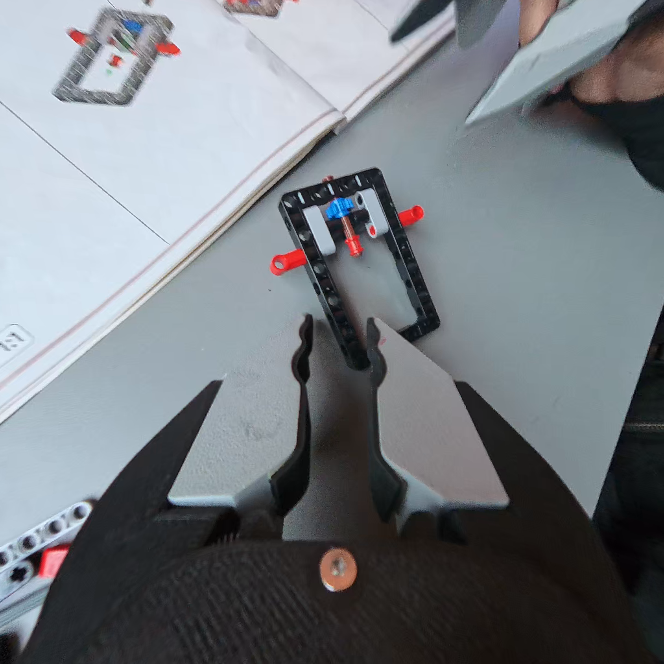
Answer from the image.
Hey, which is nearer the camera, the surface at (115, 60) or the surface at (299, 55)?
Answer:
the surface at (115, 60)
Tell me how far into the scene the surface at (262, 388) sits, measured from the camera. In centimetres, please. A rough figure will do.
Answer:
9 cm
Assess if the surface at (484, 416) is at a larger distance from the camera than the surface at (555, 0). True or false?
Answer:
false
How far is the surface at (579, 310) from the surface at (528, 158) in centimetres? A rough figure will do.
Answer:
12 cm
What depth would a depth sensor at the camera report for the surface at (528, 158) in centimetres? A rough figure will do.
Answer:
23 cm
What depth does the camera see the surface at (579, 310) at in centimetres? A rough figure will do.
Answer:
21 cm
